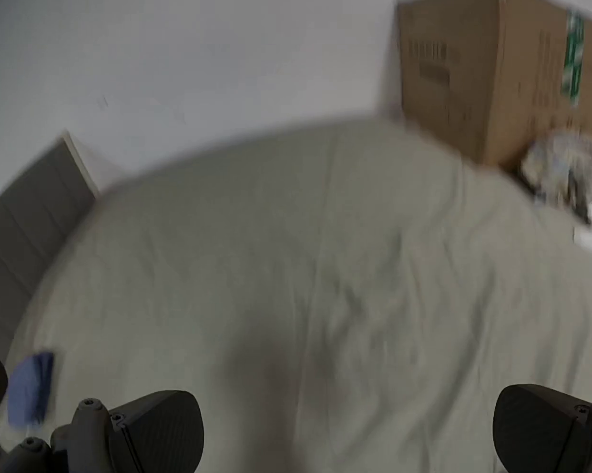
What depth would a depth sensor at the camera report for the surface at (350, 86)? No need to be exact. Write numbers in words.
seventy-nine centimetres
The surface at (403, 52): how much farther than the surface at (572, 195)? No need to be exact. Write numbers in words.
thirty-three centimetres
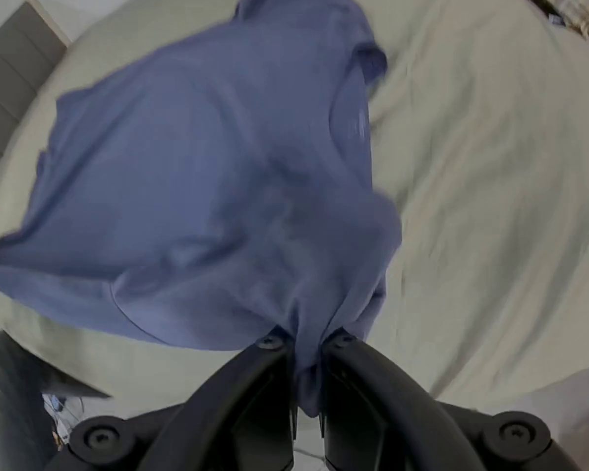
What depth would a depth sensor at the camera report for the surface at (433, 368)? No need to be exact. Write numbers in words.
seventeen centimetres
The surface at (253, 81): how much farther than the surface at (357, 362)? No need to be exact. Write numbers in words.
twenty centimetres
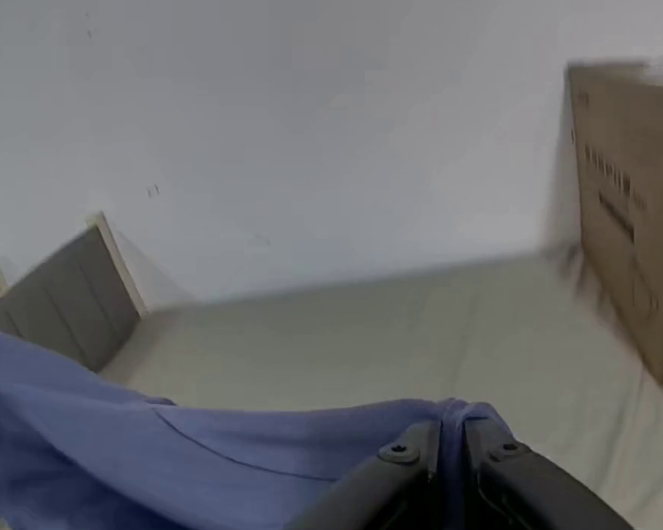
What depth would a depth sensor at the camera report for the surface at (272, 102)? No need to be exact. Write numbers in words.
one hundred nine centimetres
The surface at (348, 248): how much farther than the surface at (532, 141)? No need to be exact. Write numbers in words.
twenty-seven centimetres
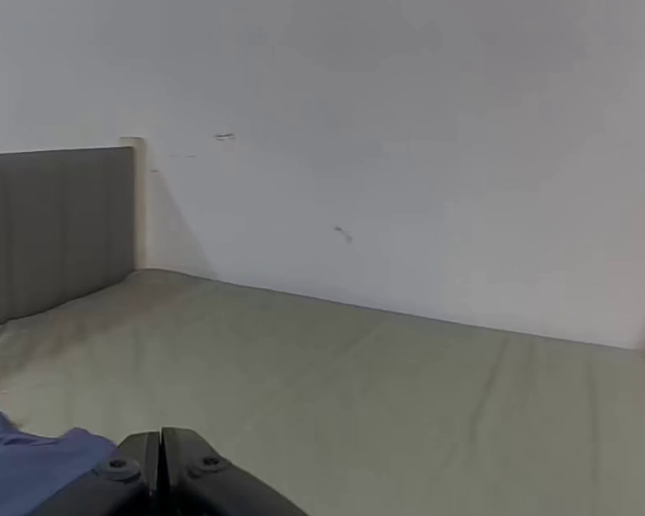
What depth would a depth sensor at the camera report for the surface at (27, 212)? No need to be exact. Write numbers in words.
eighty-three centimetres
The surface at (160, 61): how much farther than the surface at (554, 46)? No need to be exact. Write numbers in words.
twenty-four centimetres
